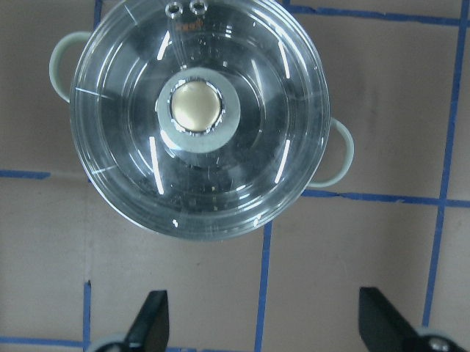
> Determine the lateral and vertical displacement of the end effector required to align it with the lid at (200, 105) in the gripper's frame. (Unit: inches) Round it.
left: 2 in; up: 4 in
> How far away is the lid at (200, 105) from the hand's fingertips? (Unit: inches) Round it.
approximately 6 in
